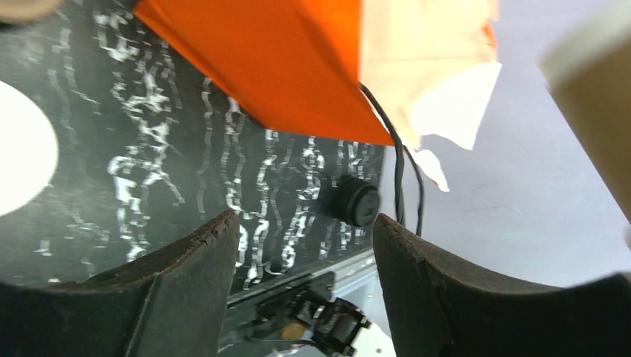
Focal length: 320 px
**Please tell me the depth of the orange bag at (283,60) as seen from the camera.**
The orange bag at (283,60) sits about 0.251 m away.

